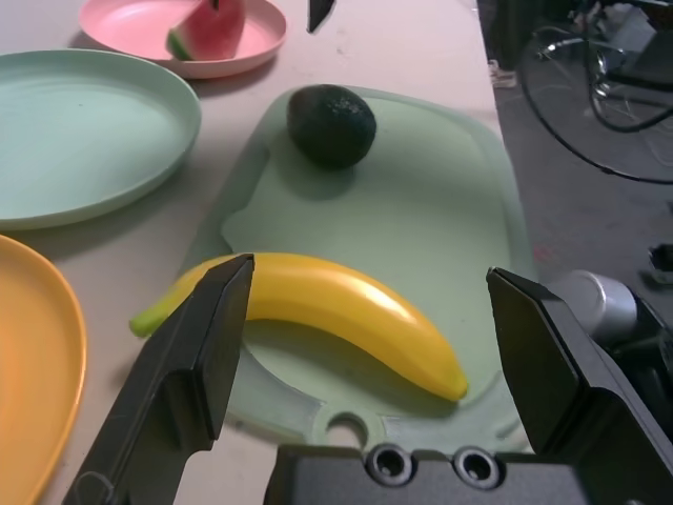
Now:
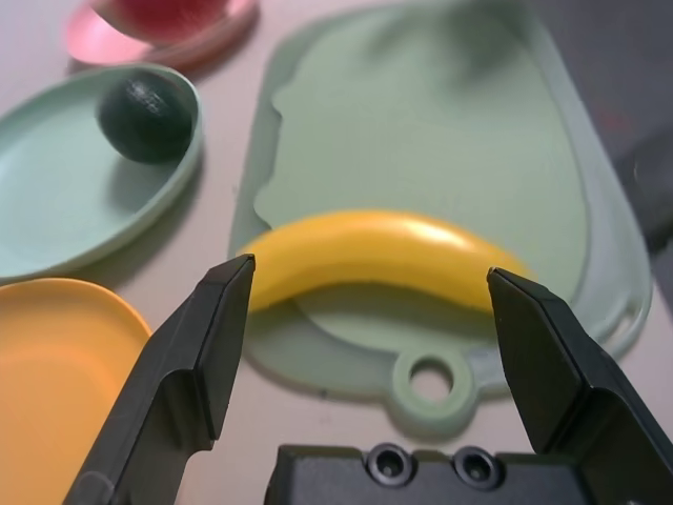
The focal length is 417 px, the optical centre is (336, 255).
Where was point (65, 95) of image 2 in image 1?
[63, 63]
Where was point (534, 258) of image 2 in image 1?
[461, 348]
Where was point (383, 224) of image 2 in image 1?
[343, 279]
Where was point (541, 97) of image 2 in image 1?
[495, 215]
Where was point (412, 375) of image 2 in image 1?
[329, 427]
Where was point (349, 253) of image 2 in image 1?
[305, 296]
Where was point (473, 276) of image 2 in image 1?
[410, 348]
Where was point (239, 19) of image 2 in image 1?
[256, 60]
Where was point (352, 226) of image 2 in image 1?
[315, 273]
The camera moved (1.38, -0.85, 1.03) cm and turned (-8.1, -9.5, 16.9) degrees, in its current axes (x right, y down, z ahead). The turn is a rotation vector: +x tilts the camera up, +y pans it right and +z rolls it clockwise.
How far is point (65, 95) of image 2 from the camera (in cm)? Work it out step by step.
In image 1: (63, 63)
Lens distortion: small
With the camera's turn undone = (63, 63) rotated by (8.1, 9.5, -16.9) degrees = (91, 88)
Disparity in x = 91 - 65 = 26 px
Pixels from centre = 91 - 336 = -245 px
Depth = (focal length · move right - pixels from centre · move ahead) / disparity = (417 · 1.38 - (-245) · 1.03) / 26 = (575.46 - (-252.35)) / 26 = 827.81 / 26 = 31.8 cm
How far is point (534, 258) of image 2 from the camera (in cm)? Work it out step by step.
In image 1: (461, 348)
Lens distortion: small
With the camera's turn undone = (461, 348) rotated by (8.1, 9.5, -16.9) degrees = (552, 240)
Disparity in x = 552 - 534 = 18 px
Pixels from centre = 552 - 336 = 216 px
Depth = (focal length · move right - pixels from centre · move ahead) / disparity = (417 · 1.38 - 216 · 1.03) / 18 = (575.46 - 222.48) / 18 = 352.98 / 18 = 19.6 cm
